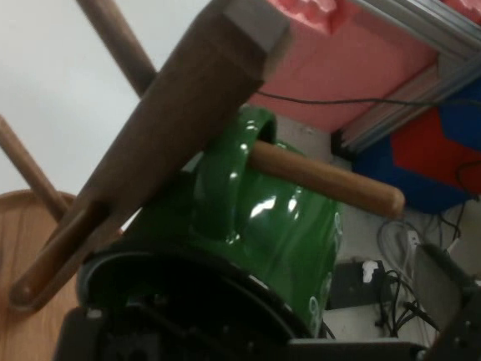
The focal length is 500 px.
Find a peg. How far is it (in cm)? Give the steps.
Position in the image: (323, 181)
Edge pixels: (251, 153), (403, 207)
Size in pixels = √((403 - 251)² + (207 - 153)²) = 161 px
Real size ≈ 4.6 cm
Distance = focal length · real size / size in pixels = 500 · 4.6 / 161 = 14.3 cm
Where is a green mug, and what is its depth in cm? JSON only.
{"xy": [265, 219], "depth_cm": 16.2}
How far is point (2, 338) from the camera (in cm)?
34.1
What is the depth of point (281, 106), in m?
1.32
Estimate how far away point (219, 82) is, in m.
0.13
